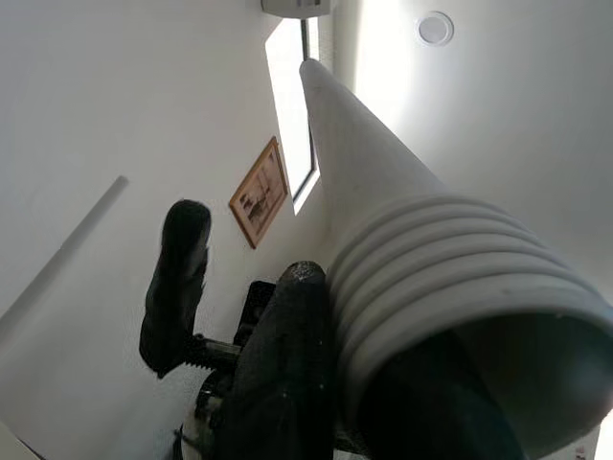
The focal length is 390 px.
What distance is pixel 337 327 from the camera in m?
0.067

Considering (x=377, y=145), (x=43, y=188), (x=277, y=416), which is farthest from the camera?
(x=43, y=188)

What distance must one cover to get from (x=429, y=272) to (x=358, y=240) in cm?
1.7

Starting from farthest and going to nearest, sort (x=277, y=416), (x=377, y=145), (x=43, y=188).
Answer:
(x=43, y=188), (x=377, y=145), (x=277, y=416)

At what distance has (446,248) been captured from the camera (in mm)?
63

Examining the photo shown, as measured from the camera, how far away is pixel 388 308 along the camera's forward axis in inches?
2.40

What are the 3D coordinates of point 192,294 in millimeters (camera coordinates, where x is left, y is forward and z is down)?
(49, 164, 27)

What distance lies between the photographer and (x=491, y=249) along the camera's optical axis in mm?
63

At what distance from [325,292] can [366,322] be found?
1.3 centimetres

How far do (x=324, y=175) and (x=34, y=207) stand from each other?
87.8cm

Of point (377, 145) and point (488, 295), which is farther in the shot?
point (377, 145)

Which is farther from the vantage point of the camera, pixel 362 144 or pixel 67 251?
pixel 67 251

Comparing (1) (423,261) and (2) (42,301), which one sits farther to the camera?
(2) (42,301)

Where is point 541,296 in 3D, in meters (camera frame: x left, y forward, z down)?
(-0.037, 0.062, 0.011)

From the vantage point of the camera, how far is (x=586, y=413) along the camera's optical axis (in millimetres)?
68

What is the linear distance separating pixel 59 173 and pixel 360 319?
0.929 m

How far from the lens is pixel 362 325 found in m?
0.062

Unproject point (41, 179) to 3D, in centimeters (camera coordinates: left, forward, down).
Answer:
(54.6, 79.1, -10.2)

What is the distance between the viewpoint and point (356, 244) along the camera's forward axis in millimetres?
74

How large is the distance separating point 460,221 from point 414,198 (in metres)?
0.010

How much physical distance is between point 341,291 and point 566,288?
3.7 cm

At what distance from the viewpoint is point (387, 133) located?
118mm

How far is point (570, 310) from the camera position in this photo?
6.3cm
